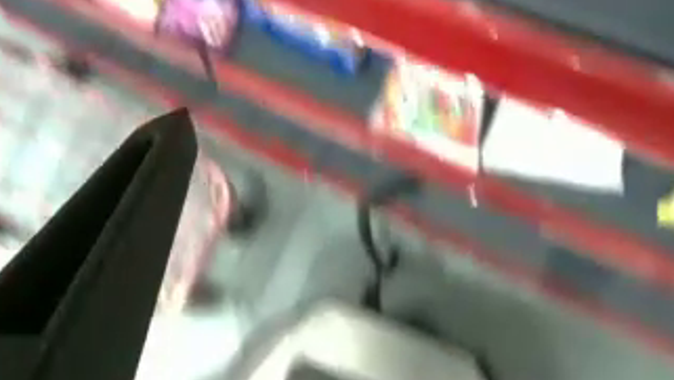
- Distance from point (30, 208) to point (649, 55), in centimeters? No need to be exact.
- 153 cm
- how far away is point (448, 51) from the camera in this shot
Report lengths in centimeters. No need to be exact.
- 30 cm
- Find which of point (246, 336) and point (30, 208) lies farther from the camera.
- point (30, 208)
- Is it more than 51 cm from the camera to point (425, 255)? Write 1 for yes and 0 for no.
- 1
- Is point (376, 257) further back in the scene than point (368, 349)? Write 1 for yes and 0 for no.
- 1
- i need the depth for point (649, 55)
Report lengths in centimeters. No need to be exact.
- 25 cm
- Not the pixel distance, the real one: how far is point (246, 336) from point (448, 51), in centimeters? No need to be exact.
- 114 cm
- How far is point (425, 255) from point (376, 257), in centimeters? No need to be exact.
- 9 cm
